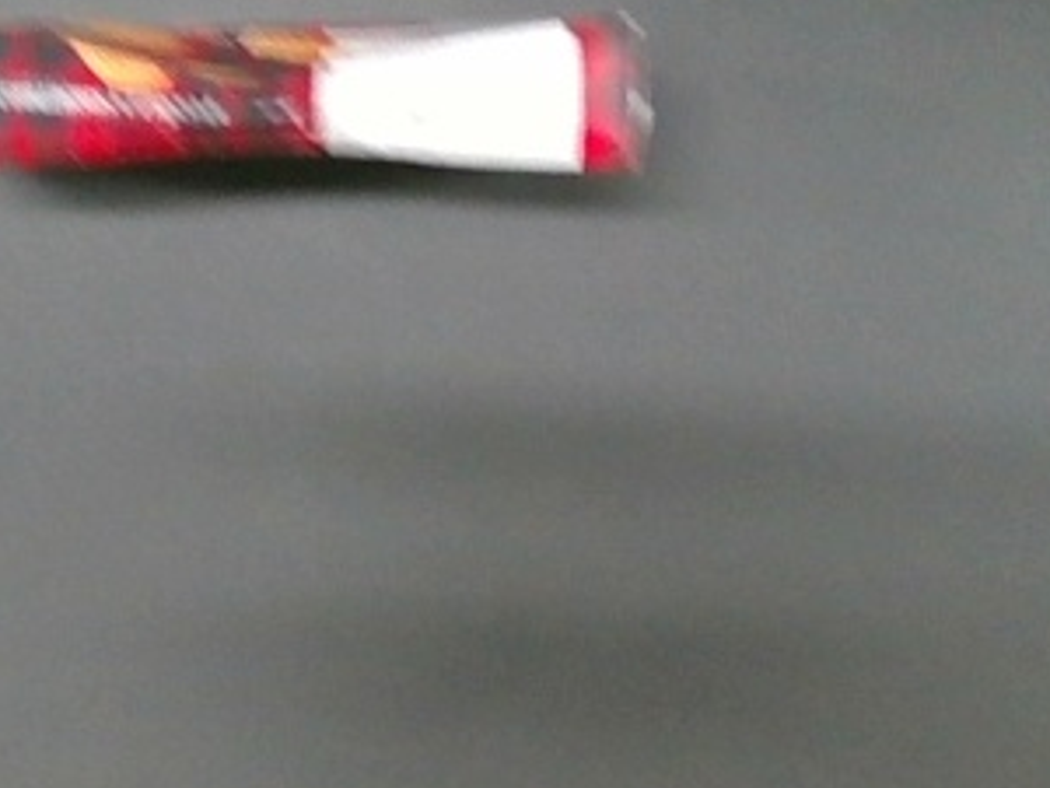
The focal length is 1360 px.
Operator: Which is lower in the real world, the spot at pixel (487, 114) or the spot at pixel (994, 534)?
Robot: the spot at pixel (994, 534)
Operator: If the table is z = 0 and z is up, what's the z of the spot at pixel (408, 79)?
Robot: 4.1 in
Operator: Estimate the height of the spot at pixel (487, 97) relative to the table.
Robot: 4.1 in
